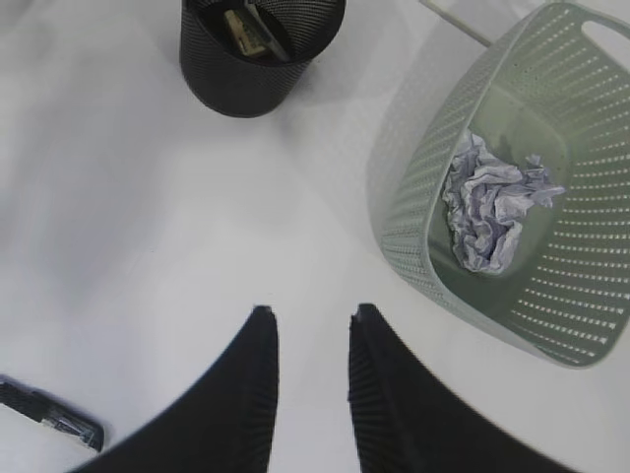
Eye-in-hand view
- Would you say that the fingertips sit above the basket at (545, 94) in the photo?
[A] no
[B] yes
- A
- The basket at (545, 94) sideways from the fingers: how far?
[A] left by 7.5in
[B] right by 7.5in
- B
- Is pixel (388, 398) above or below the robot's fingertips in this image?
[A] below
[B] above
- A
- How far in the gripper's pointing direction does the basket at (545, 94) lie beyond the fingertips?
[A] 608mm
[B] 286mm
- B
